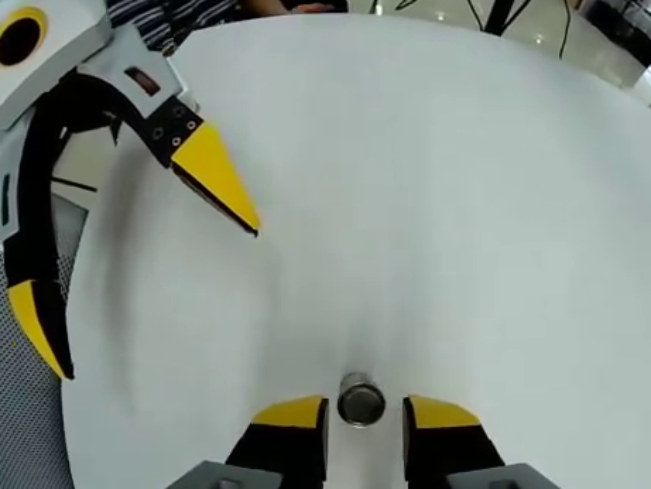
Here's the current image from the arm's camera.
Order the spot at x=228, y=222 and the spot at x=215, y=88 by distance to the camera: which is closest? Reply in plain English. Answer: Of the spot at x=228, y=222 and the spot at x=215, y=88, nearest the camera position is the spot at x=228, y=222.
Which one's nearer, the spot at x=230, y=38 or the spot at x=400, y=211? Reply in plain English. Answer: In this photo, of the spot at x=230, y=38 and the spot at x=400, y=211, the one closer to the camera is the spot at x=400, y=211.
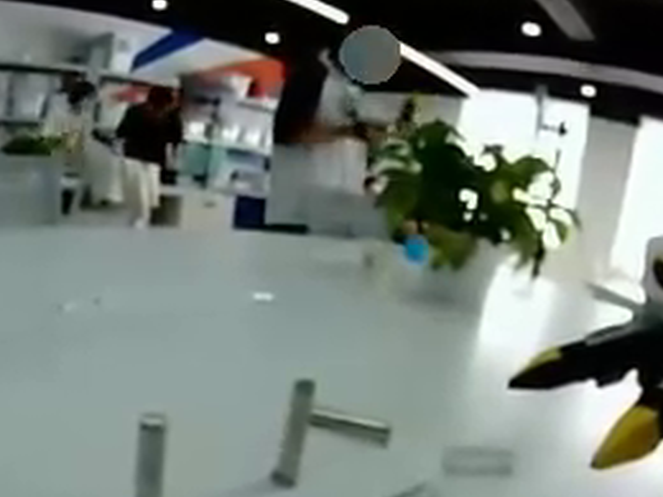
Order the spot at x=21, y=454 and the spot at x=205, y=44 by distance to the camera: which is closest? Reply in plain English. Answer: Of the spot at x=21, y=454 and the spot at x=205, y=44, nearest the camera position is the spot at x=21, y=454.
Which one's nearer, the spot at x=36, y=383 or the spot at x=562, y=113? Reply in plain English. Answer: In this photo, of the spot at x=36, y=383 and the spot at x=562, y=113, the one closer to the camera is the spot at x=36, y=383.
